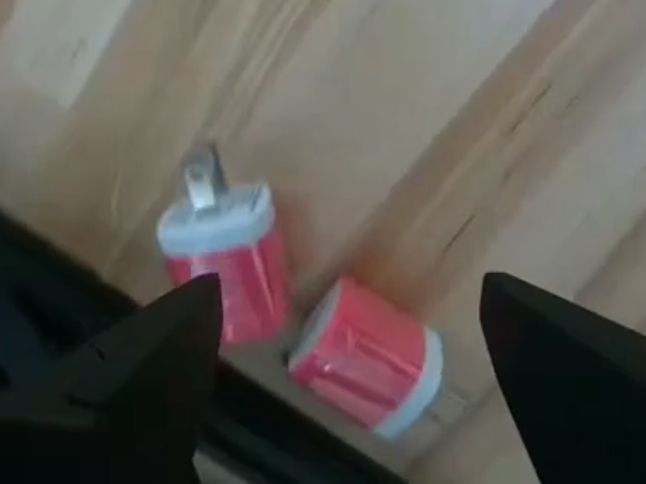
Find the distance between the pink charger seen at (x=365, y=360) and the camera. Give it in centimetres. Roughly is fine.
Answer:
Approximately 15 centimetres.
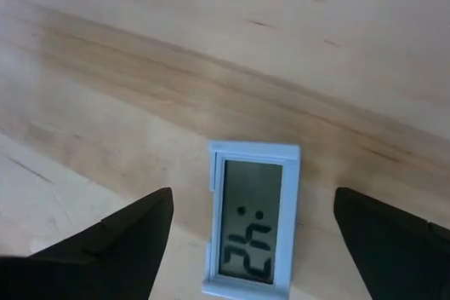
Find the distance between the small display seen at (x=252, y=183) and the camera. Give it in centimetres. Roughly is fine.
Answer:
Approximately 10 centimetres.
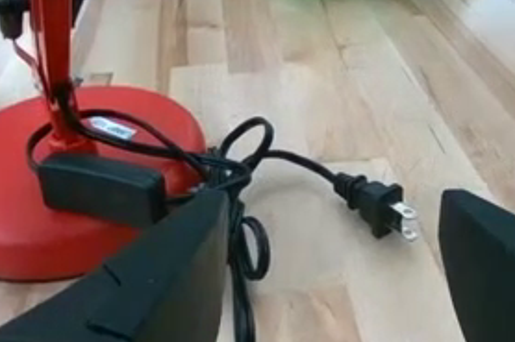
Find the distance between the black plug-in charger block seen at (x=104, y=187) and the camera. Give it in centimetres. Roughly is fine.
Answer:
Approximately 26 centimetres.
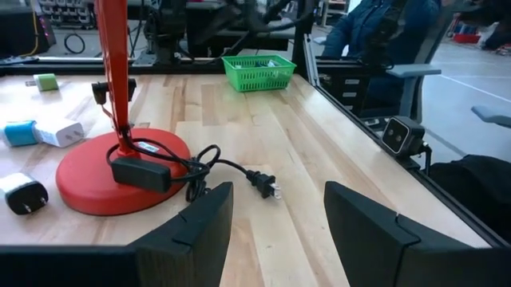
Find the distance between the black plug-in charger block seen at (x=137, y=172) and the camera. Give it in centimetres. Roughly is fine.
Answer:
Approximately 25 centimetres.
